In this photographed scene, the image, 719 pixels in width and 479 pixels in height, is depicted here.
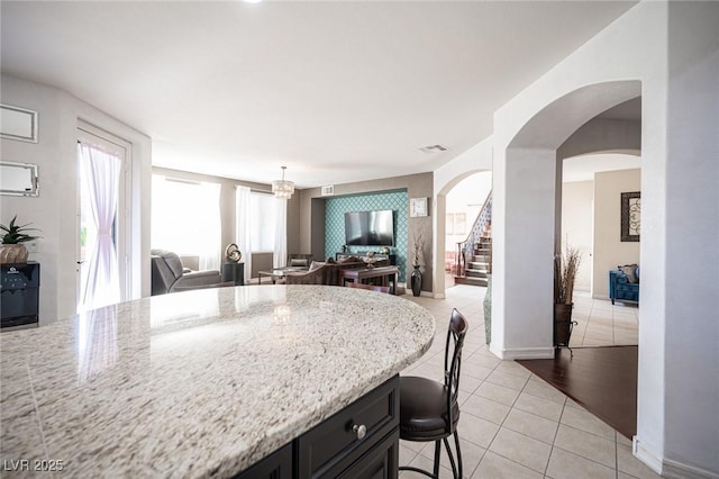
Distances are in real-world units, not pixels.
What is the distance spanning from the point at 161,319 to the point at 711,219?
261 cm

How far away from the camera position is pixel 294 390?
2.45 feet

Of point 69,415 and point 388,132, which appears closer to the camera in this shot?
point 69,415

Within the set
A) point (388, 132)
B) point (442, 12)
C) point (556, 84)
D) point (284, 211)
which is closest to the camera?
point (442, 12)

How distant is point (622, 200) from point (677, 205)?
548 cm

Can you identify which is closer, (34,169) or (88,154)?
(34,169)

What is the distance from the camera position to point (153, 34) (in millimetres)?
2084

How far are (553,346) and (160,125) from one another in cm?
517

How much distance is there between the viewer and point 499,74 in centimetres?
258

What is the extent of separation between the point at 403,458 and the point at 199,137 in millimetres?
4434

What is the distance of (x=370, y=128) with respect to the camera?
155 inches

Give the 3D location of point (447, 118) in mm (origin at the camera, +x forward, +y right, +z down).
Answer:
(3572, 1013, -1387)

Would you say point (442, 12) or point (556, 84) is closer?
point (442, 12)

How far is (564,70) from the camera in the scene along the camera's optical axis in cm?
236

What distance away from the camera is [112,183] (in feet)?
12.7

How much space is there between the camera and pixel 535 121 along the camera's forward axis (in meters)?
2.75

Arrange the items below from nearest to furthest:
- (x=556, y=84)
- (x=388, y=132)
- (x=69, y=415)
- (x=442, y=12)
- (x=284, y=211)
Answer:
(x=69, y=415) < (x=442, y=12) < (x=556, y=84) < (x=388, y=132) < (x=284, y=211)

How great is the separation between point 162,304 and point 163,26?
177 cm

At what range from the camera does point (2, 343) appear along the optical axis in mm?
1043

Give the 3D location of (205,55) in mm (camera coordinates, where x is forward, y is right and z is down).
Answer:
(2334, -1159, -1378)

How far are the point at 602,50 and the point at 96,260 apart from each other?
5.11 meters

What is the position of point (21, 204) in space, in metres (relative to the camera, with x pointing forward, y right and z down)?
(2.71, -2.94, -0.31)

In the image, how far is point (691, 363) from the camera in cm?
157
